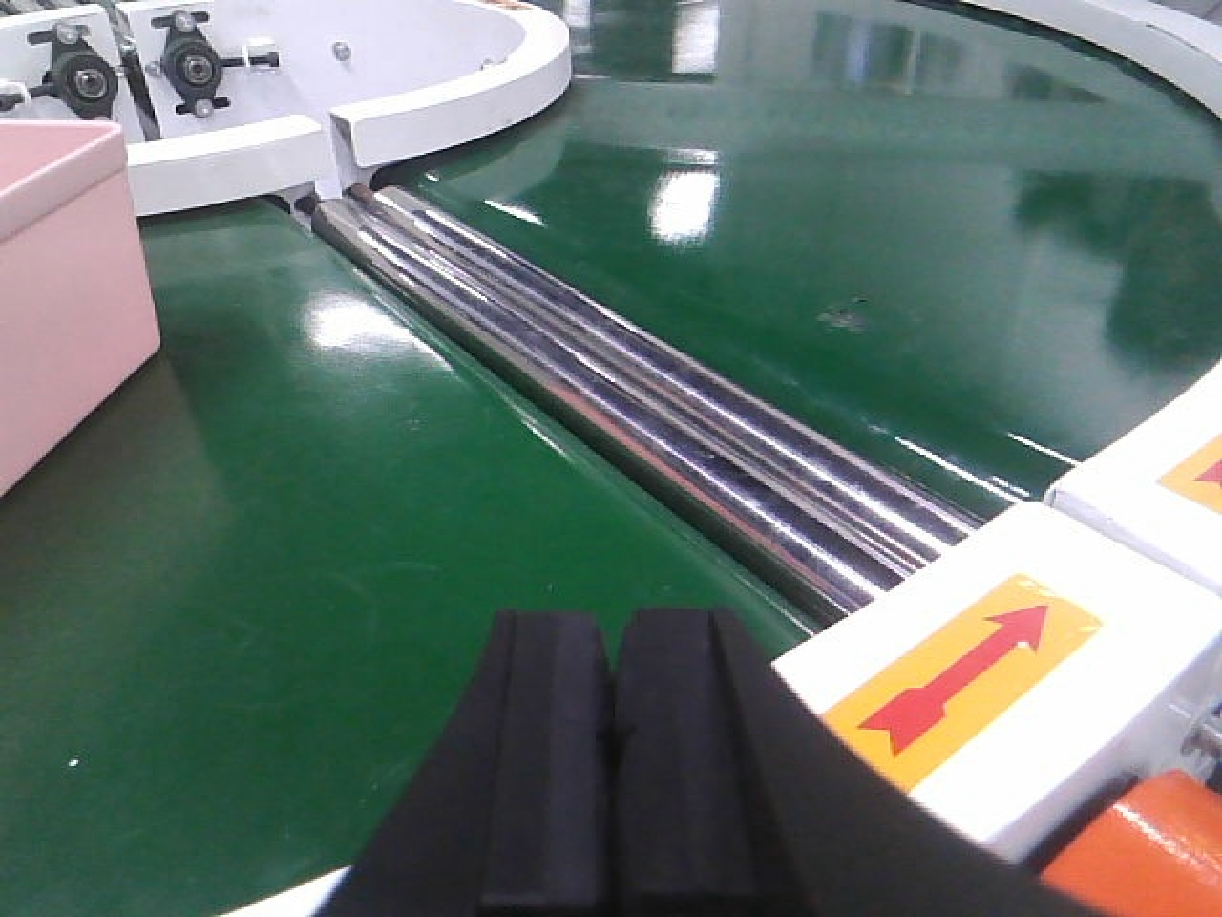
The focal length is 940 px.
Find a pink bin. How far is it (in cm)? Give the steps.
Pixel: (67, 287)
Endpoints: (80, 121), (80, 423)
Size in pixels = 423 - 121 = 302 px
Actual size ≈ 12.6 cm
Distance from the camera = focal length · actual size / size in pixels = 940 · 12.6 / 302 = 39.2 cm
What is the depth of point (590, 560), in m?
0.330
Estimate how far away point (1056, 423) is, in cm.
39.1
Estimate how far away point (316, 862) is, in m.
0.242
